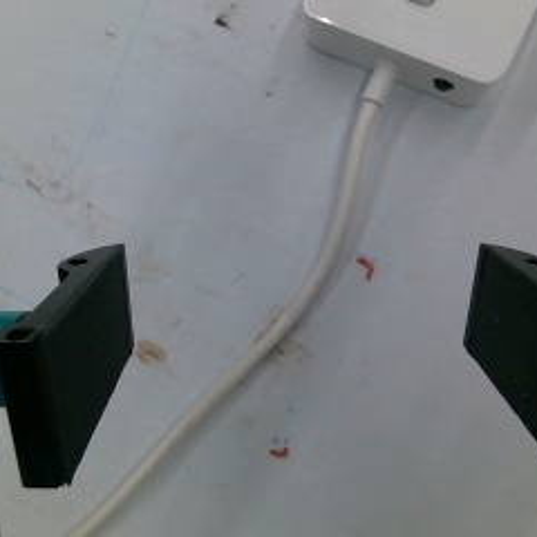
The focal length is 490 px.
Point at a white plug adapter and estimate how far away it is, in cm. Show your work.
Position in the image: (450, 39)
Endpoints: (325, 52), (515, 52)
Apparent size = 515 - 325 = 190 px
Physical size ≈ 7.8 cm
Depth = focal length * physical size / apparent size = 490 * 7.8 / 190 = 20.1 cm
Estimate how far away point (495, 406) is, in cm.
21.5
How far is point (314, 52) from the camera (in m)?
0.225
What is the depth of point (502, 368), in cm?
9.8
